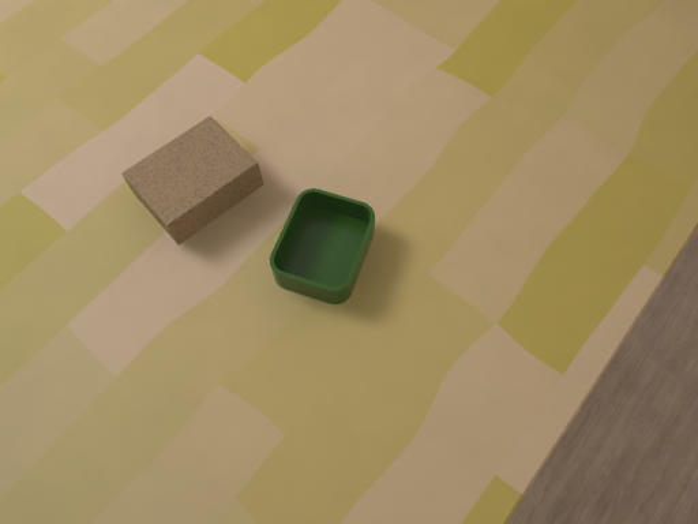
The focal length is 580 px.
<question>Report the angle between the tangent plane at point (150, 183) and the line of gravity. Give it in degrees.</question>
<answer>Approximately 90 deg.</answer>
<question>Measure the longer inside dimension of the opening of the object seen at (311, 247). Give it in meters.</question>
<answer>Approximately 0.068m.</answer>
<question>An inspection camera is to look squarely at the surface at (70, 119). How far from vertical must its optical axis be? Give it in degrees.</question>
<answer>Approximately 0 deg.</answer>
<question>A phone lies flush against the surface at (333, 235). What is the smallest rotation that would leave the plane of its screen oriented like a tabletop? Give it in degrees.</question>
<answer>Approximately 0 deg.</answer>
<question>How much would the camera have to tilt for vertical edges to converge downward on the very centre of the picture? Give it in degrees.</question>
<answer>Approximately 26 deg.</answer>
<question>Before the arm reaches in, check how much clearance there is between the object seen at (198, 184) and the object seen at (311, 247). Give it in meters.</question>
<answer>Approximately 0.040m.</answer>
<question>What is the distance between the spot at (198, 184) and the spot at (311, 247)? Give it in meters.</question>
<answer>Approximately 0.095m.</answer>
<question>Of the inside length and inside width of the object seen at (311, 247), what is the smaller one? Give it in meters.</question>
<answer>Approximately 0.054m.</answer>
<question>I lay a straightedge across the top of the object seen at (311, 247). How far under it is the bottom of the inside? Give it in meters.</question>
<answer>Approximately 0.021m.</answer>
